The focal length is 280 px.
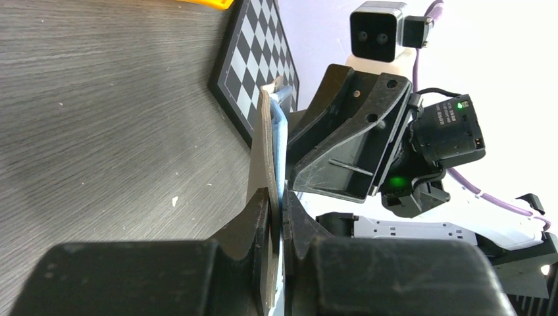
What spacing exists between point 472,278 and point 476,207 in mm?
402

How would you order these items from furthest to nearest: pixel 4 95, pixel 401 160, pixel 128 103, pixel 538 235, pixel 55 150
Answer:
pixel 538 235 → pixel 401 160 → pixel 128 103 → pixel 55 150 → pixel 4 95

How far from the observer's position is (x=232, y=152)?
401 millimetres

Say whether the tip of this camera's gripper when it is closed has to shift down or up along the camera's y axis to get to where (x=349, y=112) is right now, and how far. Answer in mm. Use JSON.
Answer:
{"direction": "up", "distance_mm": 57}

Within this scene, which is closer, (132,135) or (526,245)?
(132,135)

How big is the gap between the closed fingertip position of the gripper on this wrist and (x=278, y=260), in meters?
0.038

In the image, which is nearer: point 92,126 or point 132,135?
point 92,126

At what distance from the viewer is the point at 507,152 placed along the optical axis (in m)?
0.689

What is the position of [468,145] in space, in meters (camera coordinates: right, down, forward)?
(0.175, -0.012, 0.260)

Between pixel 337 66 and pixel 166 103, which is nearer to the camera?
pixel 337 66

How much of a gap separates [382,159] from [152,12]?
0.246 m

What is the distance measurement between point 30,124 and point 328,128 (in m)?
0.196

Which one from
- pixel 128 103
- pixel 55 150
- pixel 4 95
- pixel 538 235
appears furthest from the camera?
pixel 538 235

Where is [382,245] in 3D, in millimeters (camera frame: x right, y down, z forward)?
(12, 10, 34)

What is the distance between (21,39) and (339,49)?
63.1cm

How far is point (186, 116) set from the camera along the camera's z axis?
0.304 meters

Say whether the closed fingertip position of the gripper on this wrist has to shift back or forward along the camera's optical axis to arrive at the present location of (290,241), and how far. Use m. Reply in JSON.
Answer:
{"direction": "back", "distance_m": 0.072}

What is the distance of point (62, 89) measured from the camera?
18.0cm

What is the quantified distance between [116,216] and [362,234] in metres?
0.411

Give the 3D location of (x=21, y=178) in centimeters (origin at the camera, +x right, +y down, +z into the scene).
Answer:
(-14.4, 1.1, 15.7)

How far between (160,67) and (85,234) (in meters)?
0.160

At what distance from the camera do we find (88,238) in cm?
19.2

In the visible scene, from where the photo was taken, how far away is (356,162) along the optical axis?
22.0 cm

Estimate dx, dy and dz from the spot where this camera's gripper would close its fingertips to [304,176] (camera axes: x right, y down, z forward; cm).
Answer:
(1.9, -0.8, 2.6)

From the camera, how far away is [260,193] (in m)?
0.130

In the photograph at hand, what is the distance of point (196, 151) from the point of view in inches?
12.54

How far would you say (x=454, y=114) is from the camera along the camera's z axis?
0.259 m
